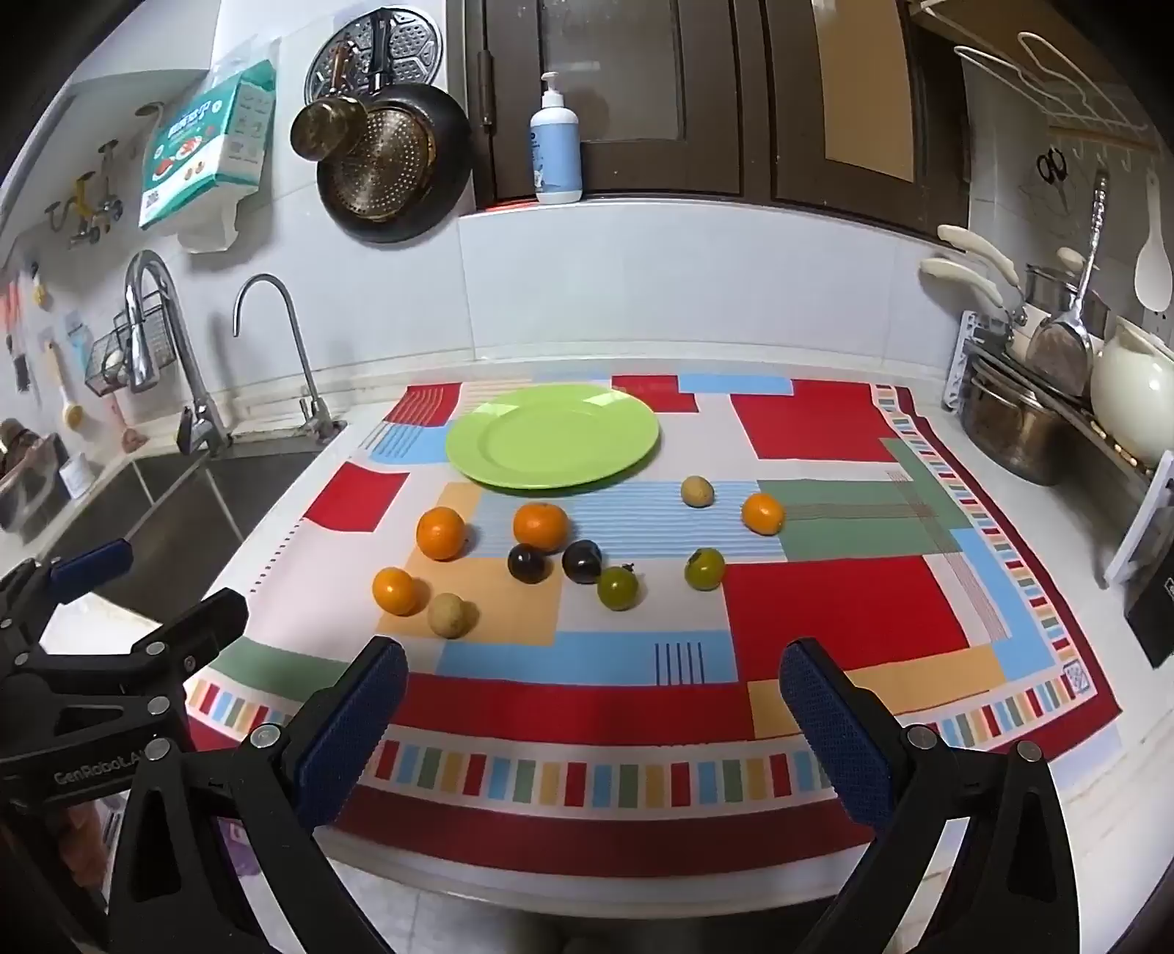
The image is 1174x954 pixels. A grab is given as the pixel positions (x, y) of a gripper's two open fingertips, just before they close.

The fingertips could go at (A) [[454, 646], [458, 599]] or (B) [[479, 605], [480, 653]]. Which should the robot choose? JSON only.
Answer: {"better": "A", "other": "slips"}

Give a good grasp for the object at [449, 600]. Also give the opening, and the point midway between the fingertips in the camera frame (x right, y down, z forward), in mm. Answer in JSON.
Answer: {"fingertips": [[418, 636], [482, 609]], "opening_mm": 47, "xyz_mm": [-95, 77, 280]}

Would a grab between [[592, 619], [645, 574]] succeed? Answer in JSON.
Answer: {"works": true}

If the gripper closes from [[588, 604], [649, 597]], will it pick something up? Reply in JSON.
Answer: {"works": true}

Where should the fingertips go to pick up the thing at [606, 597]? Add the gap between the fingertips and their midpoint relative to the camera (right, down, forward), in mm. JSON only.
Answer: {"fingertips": [[583, 603], [650, 590]], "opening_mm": 45, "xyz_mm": [15, 61, 293]}

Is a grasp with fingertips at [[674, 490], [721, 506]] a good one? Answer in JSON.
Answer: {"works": true}

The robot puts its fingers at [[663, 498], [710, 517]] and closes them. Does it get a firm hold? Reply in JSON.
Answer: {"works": false, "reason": "slips"}

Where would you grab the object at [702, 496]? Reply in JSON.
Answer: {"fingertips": [[675, 488], [719, 511]]}

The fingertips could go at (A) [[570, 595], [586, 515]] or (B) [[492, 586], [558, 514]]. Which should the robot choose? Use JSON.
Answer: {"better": "B", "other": "slips"}

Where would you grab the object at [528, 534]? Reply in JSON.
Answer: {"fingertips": [[501, 544], [585, 541]]}

